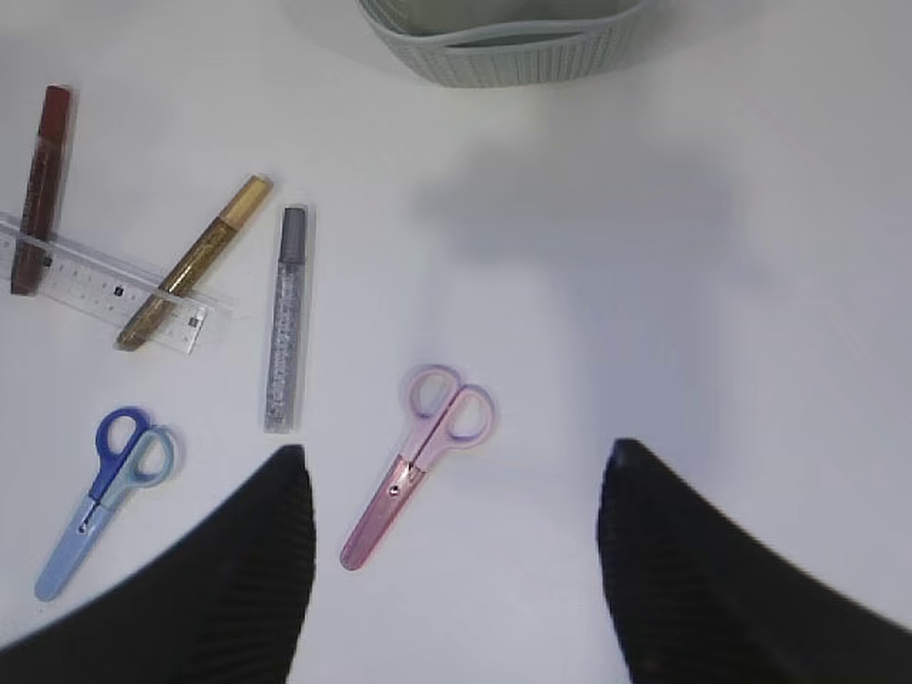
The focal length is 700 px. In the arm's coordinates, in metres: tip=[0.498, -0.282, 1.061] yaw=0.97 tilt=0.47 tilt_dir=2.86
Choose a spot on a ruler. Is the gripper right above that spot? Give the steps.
Ruler: pixel (83, 278)
Going straight down, the gripper lands at: (518, 367)
Error right in the picture ≈ -0.259 m
Error up in the picture ≈ 0.053 m
Picture right, in the arm's axes = (cos(yaw), sin(yaw)) = (cos(0.97), sin(0.97)) = (0.565, 0.825)
Picture up, in the arm's axes = (-sin(yaw), cos(yaw)) = (-0.825, 0.565)
Move = error right × picture right + error up × picture up = -0.259 × (0.565, 0.825) + 0.053 × (-0.825, 0.565) = (-0.190, -0.184) m
Goal = tip + move = (0.498, -0.282) + (-0.190, -0.184) = (0.308, -0.466) m
Length of the move = √((-0.190)² + (-0.184)²) = 0.264 m
Lined up (within 0.02 m)? 0.264 ≥ 0.02, so no
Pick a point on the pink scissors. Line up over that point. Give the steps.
Pink scissors: pixel (432, 435)
Going straight down, the gripper lands at: (518, 367)
Error right in the picture ≈ -0.047 m
Error up in the picture ≈ -0.037 m
Picture right, in the arm's axes = (cos(yaw), sin(yaw)) = (cos(0.97), sin(0.97)) = (0.565, 0.825)
Picture up, in the arm's axes = (-sin(yaw), cos(yaw)) = (-0.825, 0.565)
Move = error right × picture right + error up × picture up = -0.047 × (0.565, 0.825) + (-0.037) × (-0.825, 0.565) = (0.004, -0.060) m
Goal = tip + move = (0.498, -0.282) + (0.004, -0.060) = (0.502, -0.342) m
Length of the move = √(0.004² + (-0.060)²) = 0.060 m
Lined up already (within 0.02 m)? 0.060 ≥ 0.02, so no
